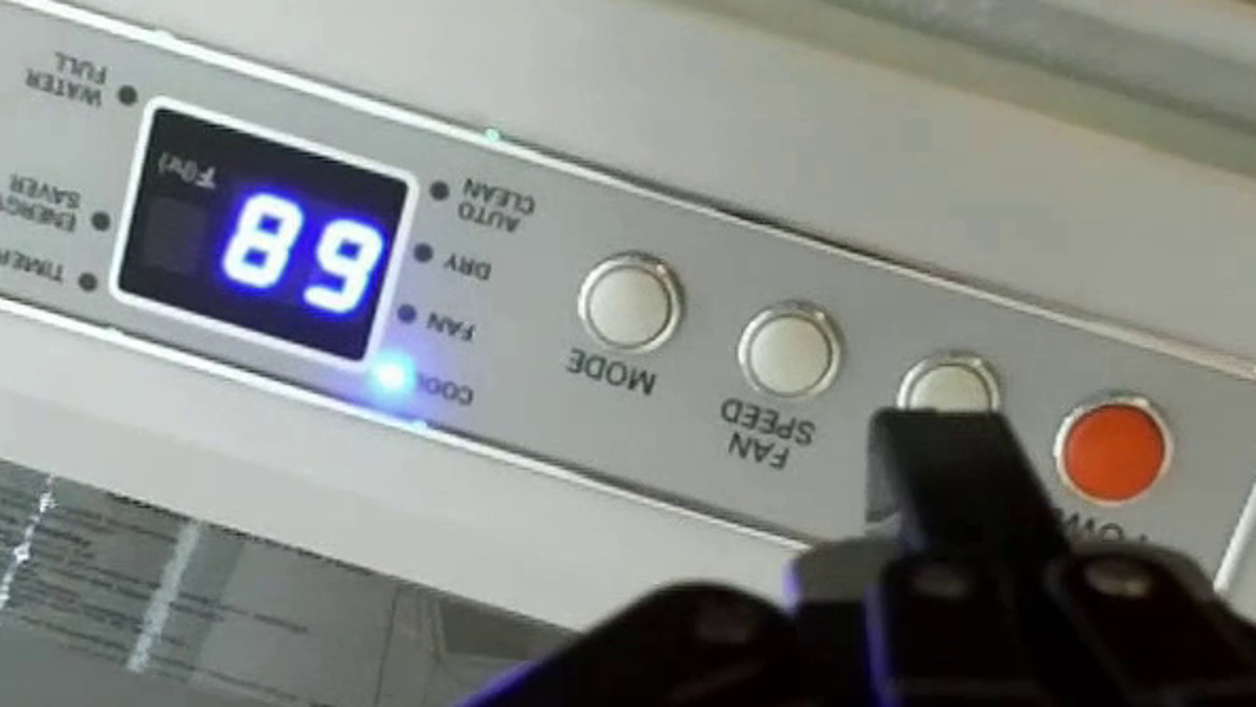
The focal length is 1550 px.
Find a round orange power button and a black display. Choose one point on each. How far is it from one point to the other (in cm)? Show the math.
Round orange power button: pixel (1117, 434), depth ≈ 23.9 cm
Black display: pixel (270, 223), depth ≈ 23.8 cm
Difference across the image ≈ 13.4 cm
Depth difference = 23.9 − 23.8 = 0.1 cm
Straight-line distance = √(difference across the image² + depth difference²) = √(13.4² + 0.1²) = 13.4 cm
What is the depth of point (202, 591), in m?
0.296
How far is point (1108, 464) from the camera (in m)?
0.240
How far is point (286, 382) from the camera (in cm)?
24.4
